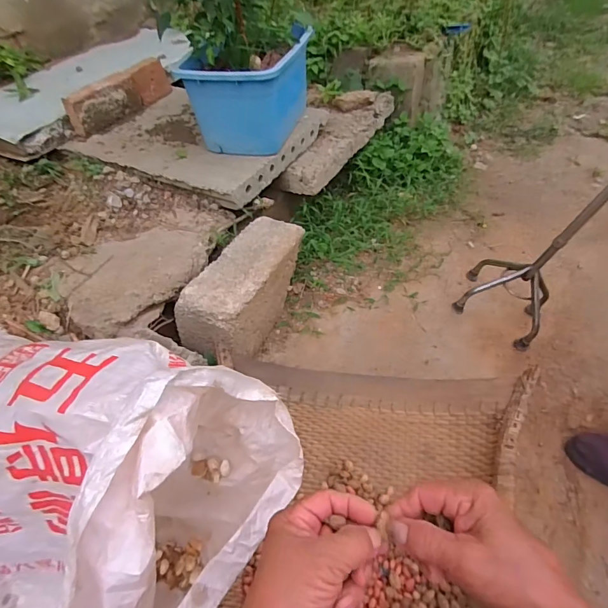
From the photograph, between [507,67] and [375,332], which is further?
[507,67]

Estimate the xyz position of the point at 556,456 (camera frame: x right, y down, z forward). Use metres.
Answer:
(0.490, 0.297, 0.788)

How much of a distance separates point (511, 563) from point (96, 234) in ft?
3.204

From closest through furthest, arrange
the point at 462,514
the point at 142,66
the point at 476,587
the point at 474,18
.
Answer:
1. the point at 476,587
2. the point at 462,514
3. the point at 142,66
4. the point at 474,18

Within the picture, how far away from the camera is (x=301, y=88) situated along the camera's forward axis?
1143 millimetres

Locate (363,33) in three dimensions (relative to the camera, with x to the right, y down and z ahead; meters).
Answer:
(0.218, -0.991, 1.484)

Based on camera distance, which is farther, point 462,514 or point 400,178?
point 400,178

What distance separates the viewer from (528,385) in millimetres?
618

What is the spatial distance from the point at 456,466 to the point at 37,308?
2.648ft

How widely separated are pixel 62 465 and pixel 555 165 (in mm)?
1718

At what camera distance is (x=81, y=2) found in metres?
1.576

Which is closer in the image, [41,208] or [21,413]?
[21,413]

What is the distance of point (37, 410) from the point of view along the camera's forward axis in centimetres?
36.3

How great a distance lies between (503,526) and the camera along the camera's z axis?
10.21 inches

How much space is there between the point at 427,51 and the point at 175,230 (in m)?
1.141

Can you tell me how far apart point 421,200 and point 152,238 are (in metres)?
0.870

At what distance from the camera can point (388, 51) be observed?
149.5 centimetres

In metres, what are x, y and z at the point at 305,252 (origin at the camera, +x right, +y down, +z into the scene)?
(0.005, -0.147, 1.152)

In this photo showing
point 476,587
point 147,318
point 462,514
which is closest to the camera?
point 476,587

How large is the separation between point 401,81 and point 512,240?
0.693 metres

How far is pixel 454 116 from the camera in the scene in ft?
5.557

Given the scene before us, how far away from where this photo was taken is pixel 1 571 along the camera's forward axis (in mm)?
479

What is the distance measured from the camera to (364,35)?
1.484 meters
